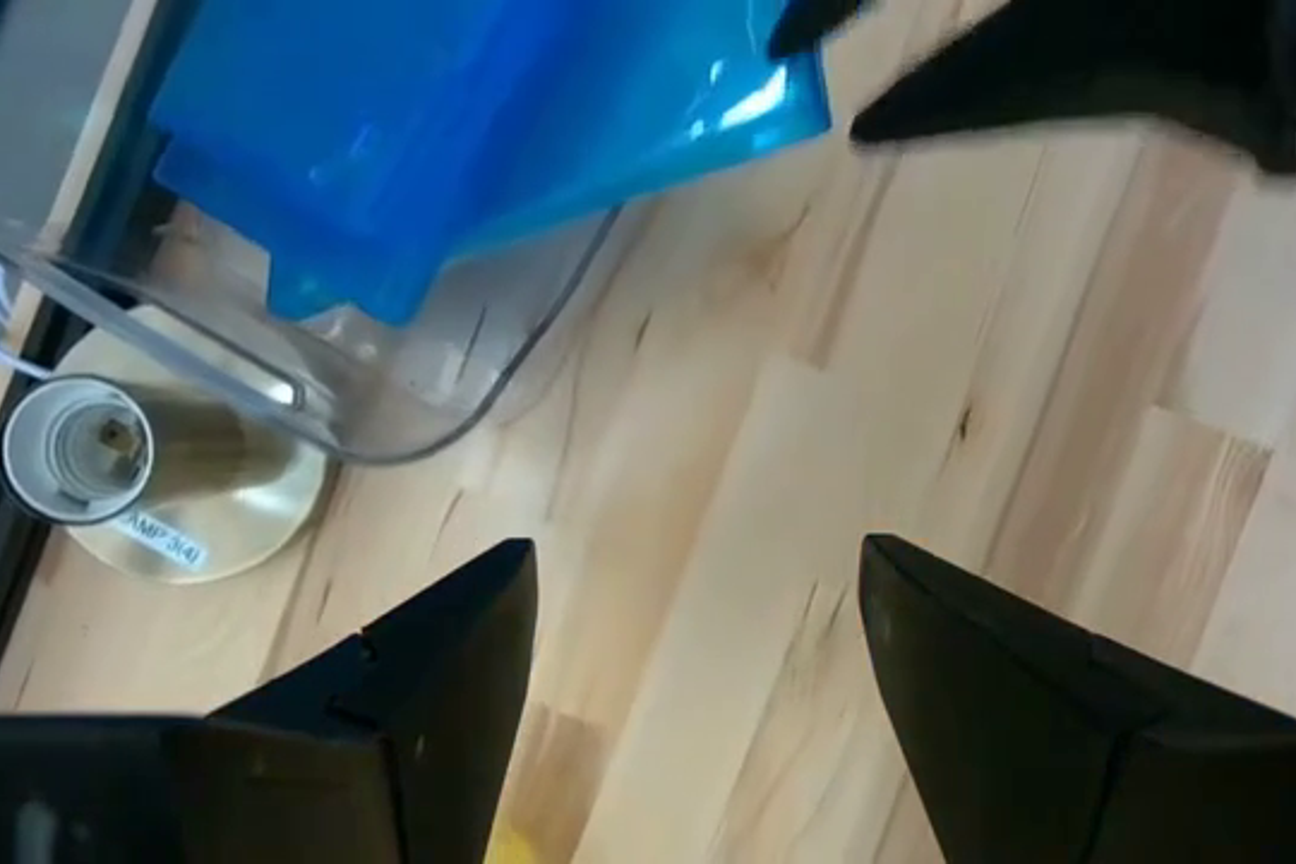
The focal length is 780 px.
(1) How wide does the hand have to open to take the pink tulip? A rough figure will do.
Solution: Pink tulip not found
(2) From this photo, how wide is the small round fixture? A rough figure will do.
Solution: Approx. 91 mm
